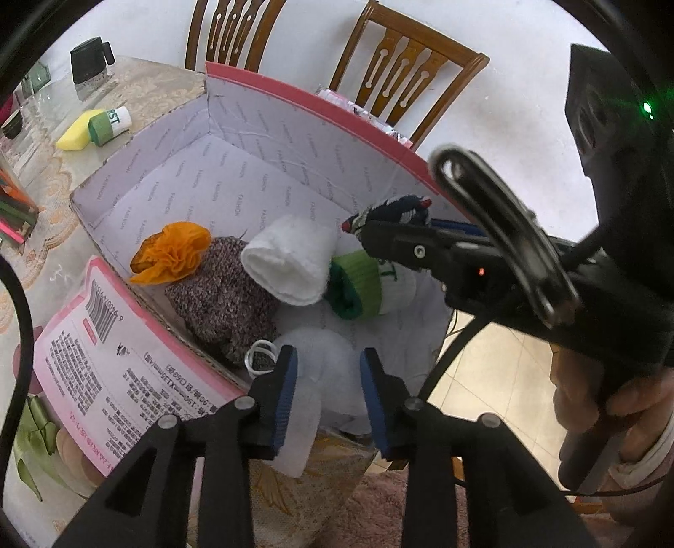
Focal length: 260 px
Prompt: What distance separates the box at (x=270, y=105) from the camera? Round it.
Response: 0.17 m from the camera.

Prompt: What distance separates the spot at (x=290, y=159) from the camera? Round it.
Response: 0.21 m from the camera.

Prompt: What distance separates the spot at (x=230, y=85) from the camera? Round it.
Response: 0.16 m from the camera.

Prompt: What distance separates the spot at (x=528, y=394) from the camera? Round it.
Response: 1.18 m from the camera.

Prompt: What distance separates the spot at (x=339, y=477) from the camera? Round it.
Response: 0.15 m from the camera.

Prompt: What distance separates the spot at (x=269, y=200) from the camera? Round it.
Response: 0.21 m from the camera.

